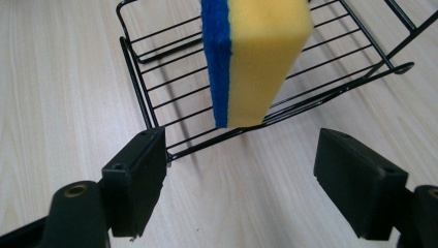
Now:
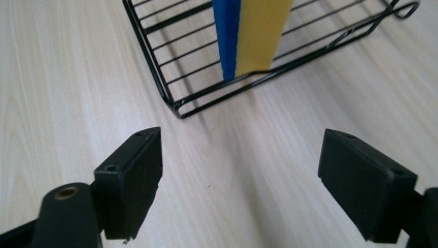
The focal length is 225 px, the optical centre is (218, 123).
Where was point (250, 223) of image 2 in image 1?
out of view
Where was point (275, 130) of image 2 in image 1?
[266, 175]
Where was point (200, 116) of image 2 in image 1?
[193, 156]
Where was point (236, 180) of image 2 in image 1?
[224, 225]
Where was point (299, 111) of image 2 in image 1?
[291, 156]
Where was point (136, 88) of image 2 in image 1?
[131, 122]
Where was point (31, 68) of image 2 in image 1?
[28, 95]
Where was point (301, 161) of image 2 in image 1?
[290, 209]
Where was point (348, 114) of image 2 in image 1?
hidden
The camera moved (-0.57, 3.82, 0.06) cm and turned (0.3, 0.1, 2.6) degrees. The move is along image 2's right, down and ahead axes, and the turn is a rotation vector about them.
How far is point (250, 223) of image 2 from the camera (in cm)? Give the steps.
In image 1: out of view, so can't triangulate
Depth by eye ≈ 17.4 cm
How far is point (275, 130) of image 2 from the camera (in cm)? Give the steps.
In image 1: (266, 175)
Lens distortion: small
With the camera's turn undone = (266, 175) rotated by (-0.3, -0.1, -2.6) degrees = (268, 174)
Disparity in y = 174 − 130 = 44 px
Pixels from centre = 174 − 123 = 51 px
Depth = (focal length × move down − pixels from centre × move ahead) / disparity = (225 × 3.82 − 51 × 0.06) / 44 = (859.5 − 3.06) / 44 = 856.44 / 44 = 19.5 cm
